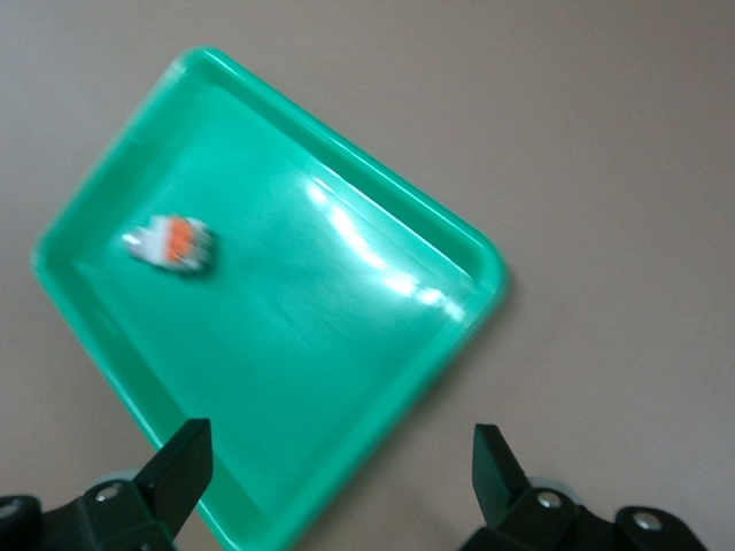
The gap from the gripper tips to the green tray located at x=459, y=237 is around 16 centimetres.
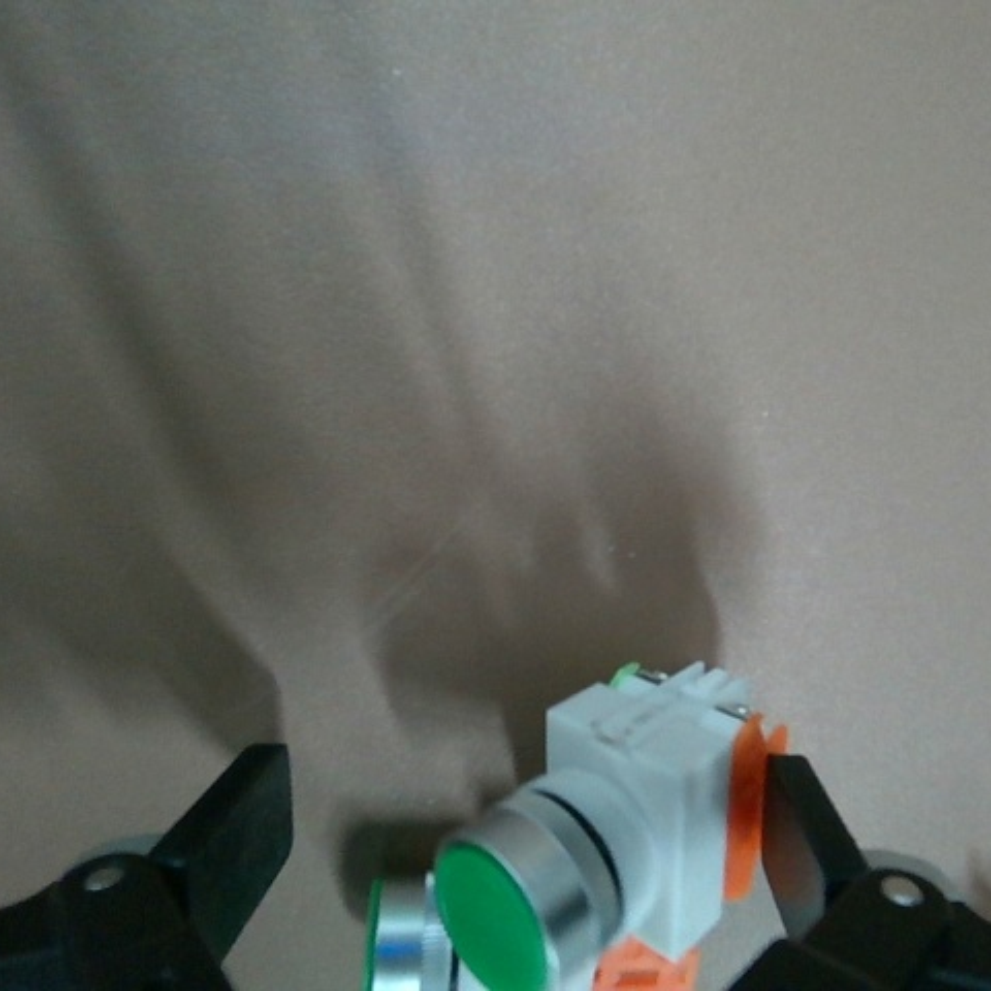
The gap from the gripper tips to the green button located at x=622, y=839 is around 4 centimetres.
